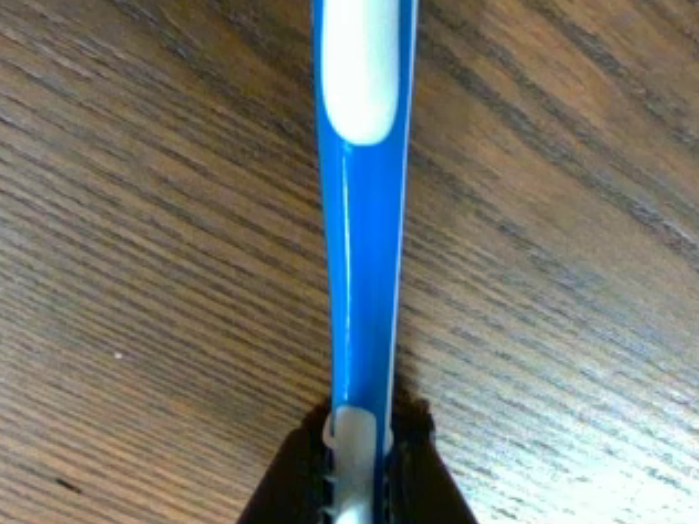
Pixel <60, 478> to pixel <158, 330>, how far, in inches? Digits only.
1.1
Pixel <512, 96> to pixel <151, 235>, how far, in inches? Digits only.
1.8
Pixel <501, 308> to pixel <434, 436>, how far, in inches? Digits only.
0.8
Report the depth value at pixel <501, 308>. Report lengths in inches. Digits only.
3.5
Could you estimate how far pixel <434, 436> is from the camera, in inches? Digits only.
3.8
